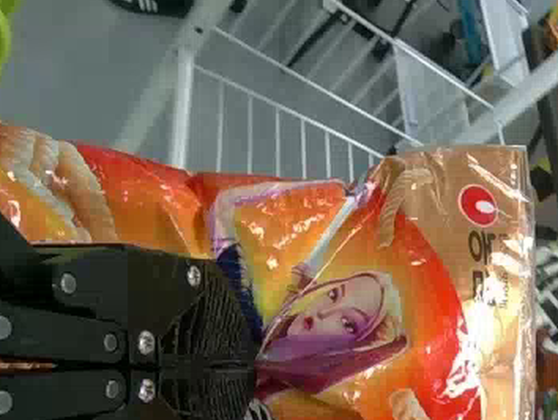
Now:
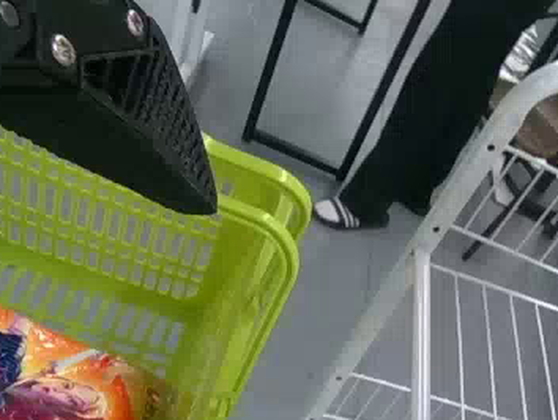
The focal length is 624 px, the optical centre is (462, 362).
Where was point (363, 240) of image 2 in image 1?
[161, 26]
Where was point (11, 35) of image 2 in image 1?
moved
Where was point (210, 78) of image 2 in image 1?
out of view
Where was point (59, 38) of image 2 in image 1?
out of view
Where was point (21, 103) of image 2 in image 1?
out of view
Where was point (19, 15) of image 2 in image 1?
out of view
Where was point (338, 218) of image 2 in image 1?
out of view
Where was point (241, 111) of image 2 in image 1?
out of view
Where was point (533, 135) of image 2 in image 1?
out of view
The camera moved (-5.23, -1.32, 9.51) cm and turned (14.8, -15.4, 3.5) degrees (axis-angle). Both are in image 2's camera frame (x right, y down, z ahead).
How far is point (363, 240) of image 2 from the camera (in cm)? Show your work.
In image 1: (161, 26)
Lens distortion: too large to triangulate
Depth ≈ 197.2 cm
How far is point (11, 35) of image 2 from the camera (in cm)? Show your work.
In image 1: it moved, so can't triangulate
Depth ≈ 8.5 cm
